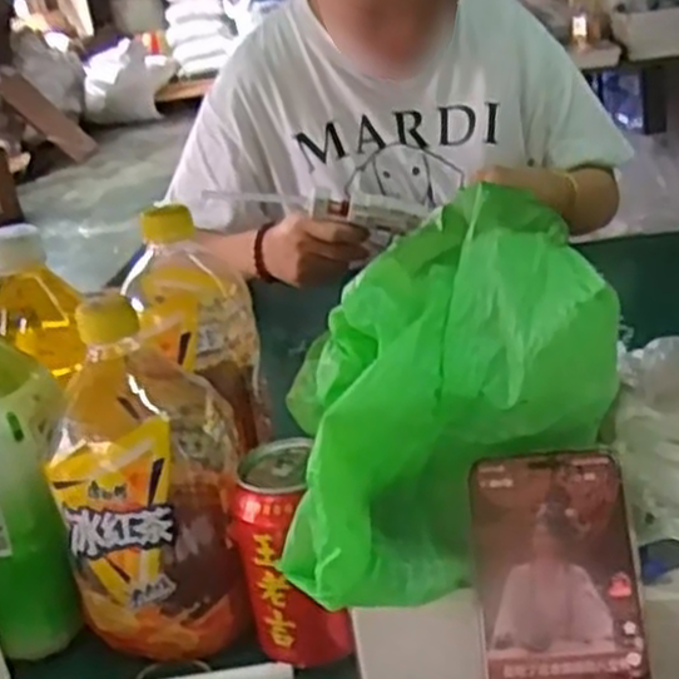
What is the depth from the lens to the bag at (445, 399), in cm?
45.5
